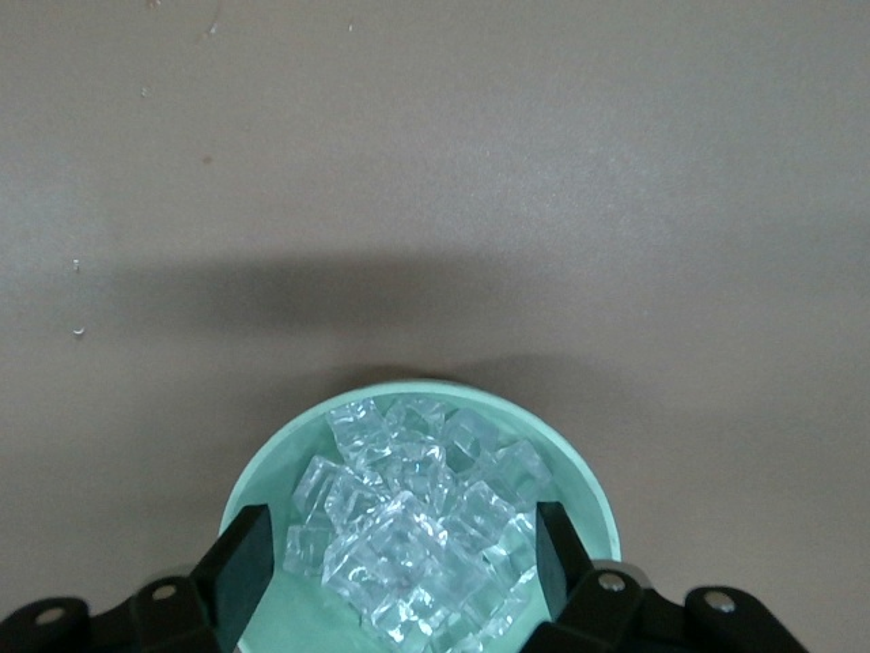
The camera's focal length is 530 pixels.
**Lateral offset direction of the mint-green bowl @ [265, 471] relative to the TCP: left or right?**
Confirmed: left.

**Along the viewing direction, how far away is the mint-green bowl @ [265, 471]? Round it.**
Approximately 7 inches.

